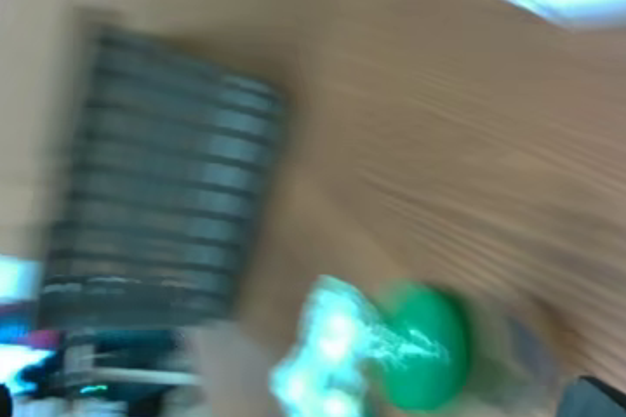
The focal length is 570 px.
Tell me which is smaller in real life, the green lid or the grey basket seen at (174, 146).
The green lid.
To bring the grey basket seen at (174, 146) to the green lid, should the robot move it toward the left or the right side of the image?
Right.
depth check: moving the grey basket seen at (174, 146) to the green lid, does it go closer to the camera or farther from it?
Closer.
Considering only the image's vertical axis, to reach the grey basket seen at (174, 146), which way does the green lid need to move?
Up.
